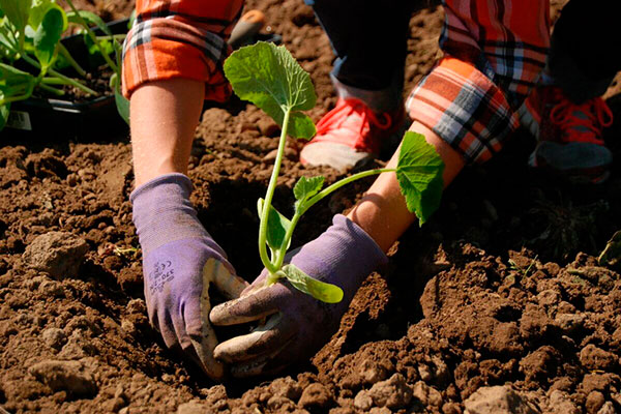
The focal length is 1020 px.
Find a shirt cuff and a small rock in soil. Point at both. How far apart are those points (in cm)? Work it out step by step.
Shirt cuff: pixel (464, 109), depth ≈ 116.3 cm
Small rock in soil: pixel (65, 377), depth ≈ 100.1 cm
Gap across the image ≈ 49.9 cm
Depth gap = 116.3 − 100.1 = 16.2 cm
Distance = √(gap across the image² + depth gap²) = √(49.9² + 16.2²) = 52.5 cm
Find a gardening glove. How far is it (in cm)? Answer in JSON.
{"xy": [181, 269], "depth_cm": 105.9}
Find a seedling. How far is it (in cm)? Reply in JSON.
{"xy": [286, 109], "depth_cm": 113.5}
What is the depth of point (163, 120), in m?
1.181
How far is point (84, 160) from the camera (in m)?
1.377
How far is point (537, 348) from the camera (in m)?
1.080
